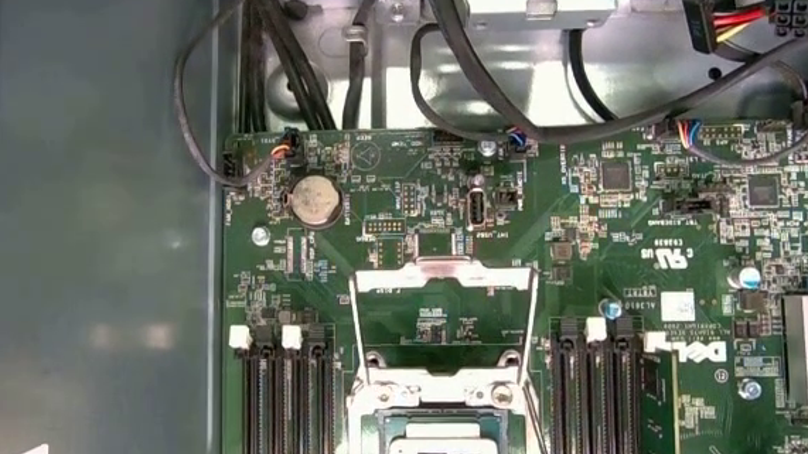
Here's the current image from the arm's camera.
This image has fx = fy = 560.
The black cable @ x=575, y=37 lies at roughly 23.7 cm from the camera.
